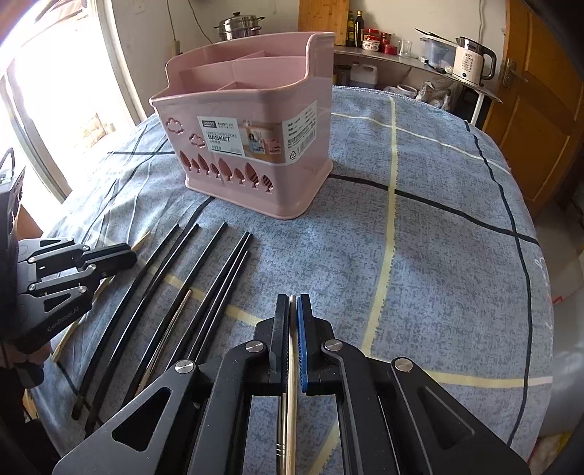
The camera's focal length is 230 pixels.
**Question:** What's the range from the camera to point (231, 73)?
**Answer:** It's 5.4 inches away.

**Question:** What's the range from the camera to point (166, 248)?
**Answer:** It's 7.0 inches away.

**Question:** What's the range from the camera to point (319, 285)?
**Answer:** It's 5.9 inches away.

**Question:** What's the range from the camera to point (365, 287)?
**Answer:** It's 5.7 inches away.

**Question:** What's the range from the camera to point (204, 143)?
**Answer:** It's 6.2 inches away.

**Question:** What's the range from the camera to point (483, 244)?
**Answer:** It's 6.0 inches away.

